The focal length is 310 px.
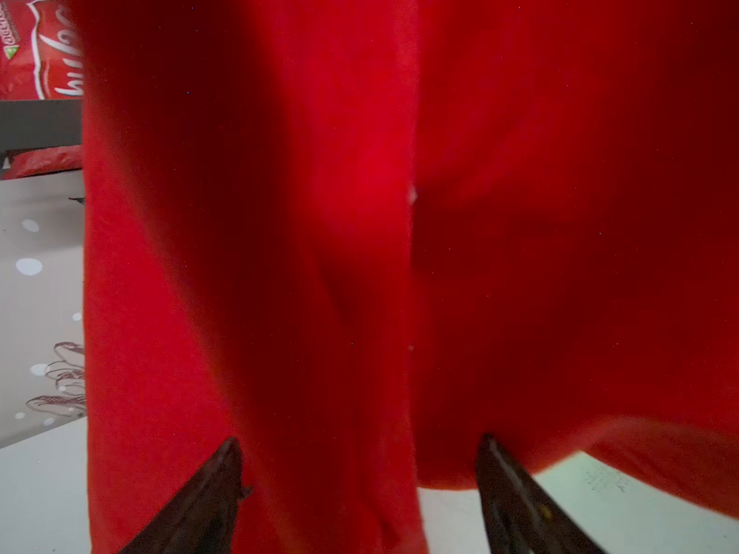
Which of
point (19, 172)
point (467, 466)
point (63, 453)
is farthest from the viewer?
point (63, 453)

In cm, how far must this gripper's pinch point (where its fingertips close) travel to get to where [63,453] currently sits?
50.5

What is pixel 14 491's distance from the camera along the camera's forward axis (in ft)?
1.122

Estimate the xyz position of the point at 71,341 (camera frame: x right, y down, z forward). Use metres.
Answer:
(-0.434, 0.088, 0.434)

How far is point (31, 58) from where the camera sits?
264 millimetres

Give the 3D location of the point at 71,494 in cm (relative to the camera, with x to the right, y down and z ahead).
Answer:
(-33.5, 22.9, 33.9)

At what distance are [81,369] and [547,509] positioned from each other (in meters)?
0.611

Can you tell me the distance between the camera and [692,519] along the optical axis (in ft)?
1.031

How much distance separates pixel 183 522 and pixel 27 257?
0.521m

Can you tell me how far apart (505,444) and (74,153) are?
0.376m

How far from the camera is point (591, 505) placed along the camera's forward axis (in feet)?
1.068

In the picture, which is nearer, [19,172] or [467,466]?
[467,466]

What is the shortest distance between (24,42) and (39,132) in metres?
0.098

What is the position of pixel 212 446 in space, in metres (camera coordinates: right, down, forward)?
(-0.060, 0.060, 0.116)

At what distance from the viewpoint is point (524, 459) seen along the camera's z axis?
0.094 m

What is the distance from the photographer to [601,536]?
0.994ft

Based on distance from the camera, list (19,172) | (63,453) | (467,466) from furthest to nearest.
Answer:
(63,453)
(19,172)
(467,466)

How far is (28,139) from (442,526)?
1.605 ft

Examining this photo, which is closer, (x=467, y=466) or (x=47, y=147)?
(x=467, y=466)

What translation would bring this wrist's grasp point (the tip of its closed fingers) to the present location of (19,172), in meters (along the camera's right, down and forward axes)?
(-0.293, -0.132, 0.154)

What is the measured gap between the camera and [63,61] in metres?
0.275

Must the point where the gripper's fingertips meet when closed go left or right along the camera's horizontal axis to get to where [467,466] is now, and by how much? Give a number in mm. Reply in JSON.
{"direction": "right", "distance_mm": 36}

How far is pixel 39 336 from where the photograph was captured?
0.412m

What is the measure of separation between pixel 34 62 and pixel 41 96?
0.038m

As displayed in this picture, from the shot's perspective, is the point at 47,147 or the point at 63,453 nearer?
the point at 47,147

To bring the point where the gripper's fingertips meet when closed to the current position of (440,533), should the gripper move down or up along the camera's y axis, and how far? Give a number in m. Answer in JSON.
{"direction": "down", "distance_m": 0.180}

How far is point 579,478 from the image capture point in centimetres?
34.8
